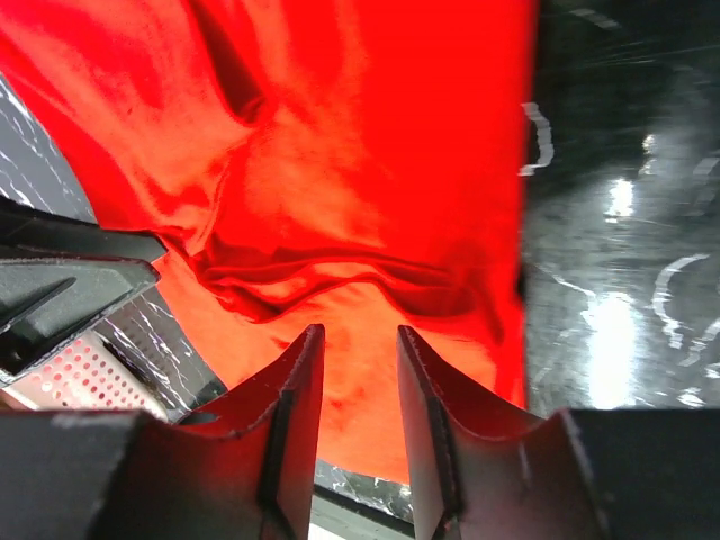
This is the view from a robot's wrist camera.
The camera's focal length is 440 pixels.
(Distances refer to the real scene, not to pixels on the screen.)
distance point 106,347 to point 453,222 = 18.1 in
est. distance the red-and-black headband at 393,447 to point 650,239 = red-and-black headband not found
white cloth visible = no
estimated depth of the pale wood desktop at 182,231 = no pale wood desktop visible
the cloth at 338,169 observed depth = 5.7 in
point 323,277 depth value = 7.2 in
